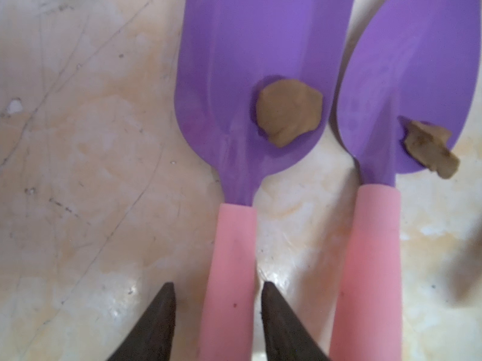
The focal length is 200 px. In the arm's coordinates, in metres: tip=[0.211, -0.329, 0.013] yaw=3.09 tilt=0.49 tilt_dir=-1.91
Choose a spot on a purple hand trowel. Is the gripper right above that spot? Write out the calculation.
Purple hand trowel: pixel (249, 43)
Where the gripper would land: (218, 293)
Gap right in the image ≈ 0.013 m
Gap up in the image ≈ 0.109 m
Image right, in the arm's axes = (cos(yaw), sin(yaw)) = (cos(3.09), sin(3.09)) = (-0.999, 0.052)
Image up, in the arm's axes = (-sin(yaw), cos(yaw)) = (-0.052, -0.999)
Move = gap right × image right + gap up × image up = 0.013 × (-0.999, 0.052) + 0.109 × (-0.052, -0.999) = (-0.019, -0.108) m
Target = tip + move = (0.211, -0.329) + (-0.019, -0.108) = (0.192, -0.437) m
Length of the move = √((-0.019)² + (-0.108)²) = 0.110 m
Lined up (within 0.02 m)? 0.110 ≥ 0.02, so no
